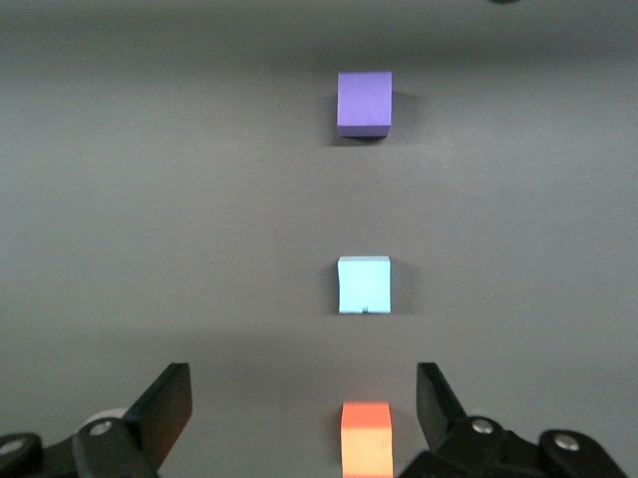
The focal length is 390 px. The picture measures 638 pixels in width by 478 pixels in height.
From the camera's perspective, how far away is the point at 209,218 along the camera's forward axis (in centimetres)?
52.2

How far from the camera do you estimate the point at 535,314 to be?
487mm

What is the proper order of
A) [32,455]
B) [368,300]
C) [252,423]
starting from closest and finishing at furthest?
[32,455] → [368,300] → [252,423]

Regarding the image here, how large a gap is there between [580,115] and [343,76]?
0.972 feet

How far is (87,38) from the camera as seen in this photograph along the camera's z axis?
527 millimetres

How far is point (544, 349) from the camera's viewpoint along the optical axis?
1.599 ft

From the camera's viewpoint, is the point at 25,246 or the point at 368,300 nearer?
the point at 368,300

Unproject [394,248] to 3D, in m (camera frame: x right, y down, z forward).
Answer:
(0.094, 0.010, 0.501)

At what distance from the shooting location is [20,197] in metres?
0.548

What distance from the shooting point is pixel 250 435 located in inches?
20.95

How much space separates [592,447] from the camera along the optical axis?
0.304 ft

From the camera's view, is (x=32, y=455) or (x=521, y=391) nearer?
(x=32, y=455)

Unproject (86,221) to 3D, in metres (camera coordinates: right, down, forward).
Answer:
(-0.332, -0.027, 0.540)

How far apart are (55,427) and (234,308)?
13.02 inches

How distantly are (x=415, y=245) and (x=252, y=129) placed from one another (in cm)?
26.2

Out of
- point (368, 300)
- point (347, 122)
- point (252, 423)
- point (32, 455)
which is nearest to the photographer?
point (32, 455)

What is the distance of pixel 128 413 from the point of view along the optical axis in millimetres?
116

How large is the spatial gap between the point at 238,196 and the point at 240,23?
22.9 cm

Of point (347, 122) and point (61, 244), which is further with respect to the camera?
point (61, 244)

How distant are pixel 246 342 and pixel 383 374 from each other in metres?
0.189

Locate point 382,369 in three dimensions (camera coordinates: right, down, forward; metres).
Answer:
(0.080, 0.172, 0.510)

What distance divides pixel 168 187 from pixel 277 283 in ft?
0.651

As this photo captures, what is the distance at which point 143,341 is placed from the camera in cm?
54.1
